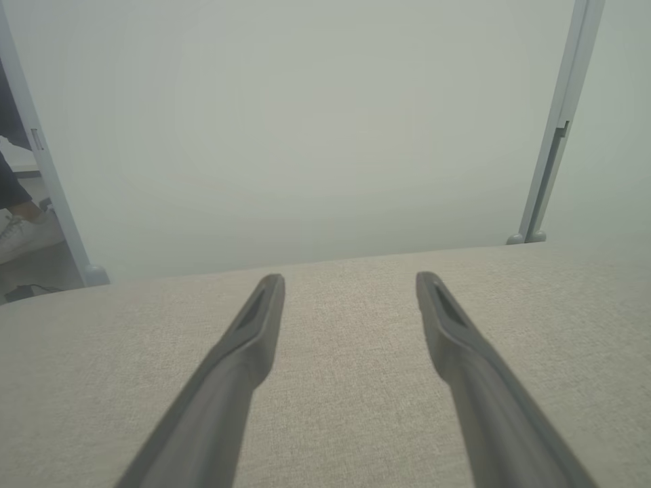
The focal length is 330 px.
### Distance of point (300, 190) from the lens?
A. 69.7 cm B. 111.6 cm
A

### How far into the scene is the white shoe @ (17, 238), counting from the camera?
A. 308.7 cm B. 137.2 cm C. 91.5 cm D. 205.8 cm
B

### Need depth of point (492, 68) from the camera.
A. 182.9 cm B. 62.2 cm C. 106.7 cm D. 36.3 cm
B

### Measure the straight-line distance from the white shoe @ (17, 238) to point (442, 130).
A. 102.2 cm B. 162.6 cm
B

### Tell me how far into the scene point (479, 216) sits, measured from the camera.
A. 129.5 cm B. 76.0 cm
B

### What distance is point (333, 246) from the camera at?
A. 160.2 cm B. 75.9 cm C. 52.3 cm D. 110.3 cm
B

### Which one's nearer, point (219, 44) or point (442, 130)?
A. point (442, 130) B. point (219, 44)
B

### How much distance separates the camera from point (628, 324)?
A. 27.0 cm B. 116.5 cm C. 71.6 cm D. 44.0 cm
A

